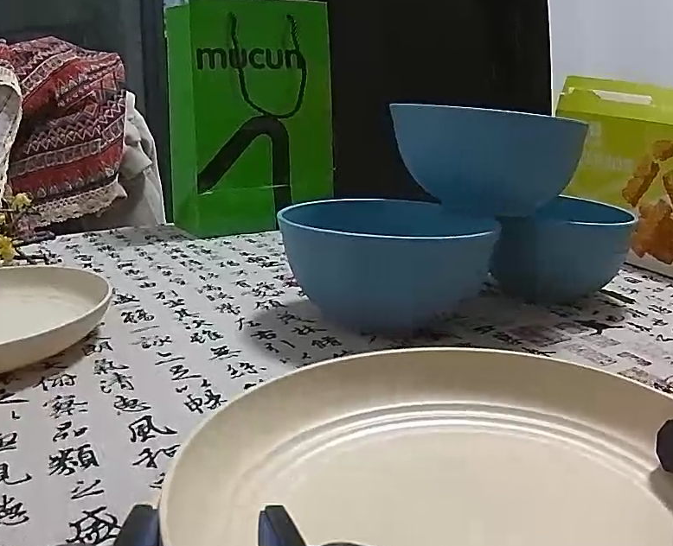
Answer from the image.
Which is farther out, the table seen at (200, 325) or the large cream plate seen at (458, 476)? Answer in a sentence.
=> Comparing how far the table seen at (200, 325) and the large cream plate seen at (458, 476) are from the camera, the farther is the table.
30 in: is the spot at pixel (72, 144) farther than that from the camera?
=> Yes
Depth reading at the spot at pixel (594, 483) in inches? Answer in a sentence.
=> In camera coordinates, the spot at pixel (594, 483) has a depth of 8.7 in.
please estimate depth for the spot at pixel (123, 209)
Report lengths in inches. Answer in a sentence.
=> The depth at the spot at pixel (123, 209) is 49.3 in.
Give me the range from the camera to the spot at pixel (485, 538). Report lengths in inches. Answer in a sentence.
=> From where the picture was taken, the spot at pixel (485, 538) is about 7.7 in away.
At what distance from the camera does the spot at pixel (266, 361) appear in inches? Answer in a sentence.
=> The camera sees the spot at pixel (266, 361) at a depth of 14.6 in.
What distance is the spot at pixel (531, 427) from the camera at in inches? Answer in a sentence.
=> Relative to the camera, the spot at pixel (531, 427) sits at a depth of 10.1 in.
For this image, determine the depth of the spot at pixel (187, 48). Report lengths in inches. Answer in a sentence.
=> Measured from the camera, the spot at pixel (187, 48) is 26.0 in away.
